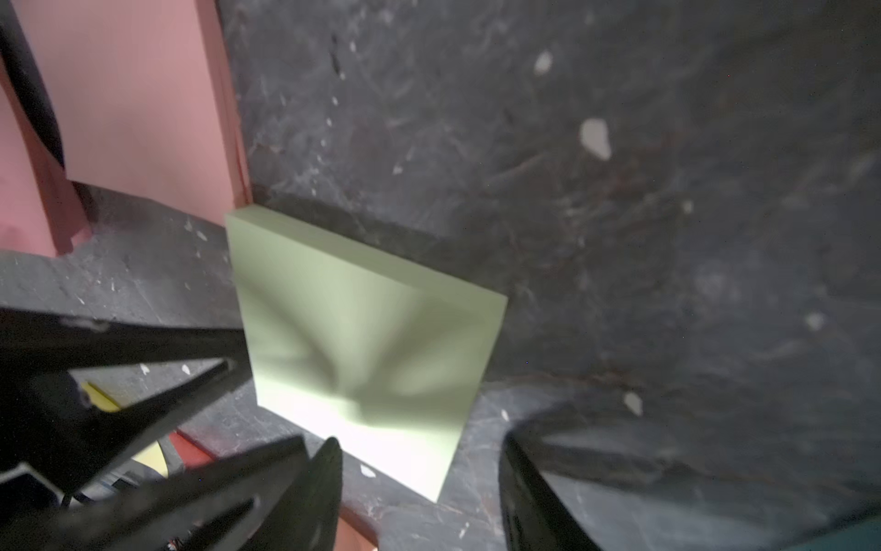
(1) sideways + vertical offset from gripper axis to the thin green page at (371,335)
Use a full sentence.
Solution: In gripper coordinates, pointing the fingers straight at the thin green page at (371,335) calls for a shift of 1.5 centimetres left and 3.7 centimetres up.
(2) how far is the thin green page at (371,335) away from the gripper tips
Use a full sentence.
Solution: The gap from the gripper tips to the thin green page at (371,335) is around 4.0 centimetres.
